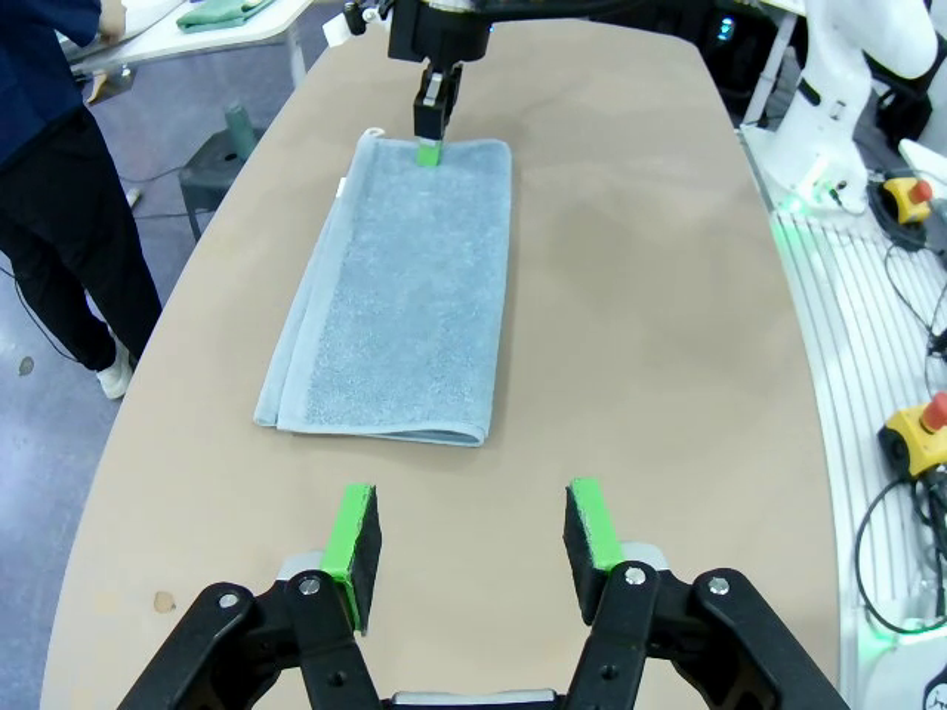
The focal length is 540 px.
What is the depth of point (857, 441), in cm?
53.5
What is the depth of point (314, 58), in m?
2.395
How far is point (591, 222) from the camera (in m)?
0.506
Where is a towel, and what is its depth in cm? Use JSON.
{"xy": [389, 340], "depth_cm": 43.0}
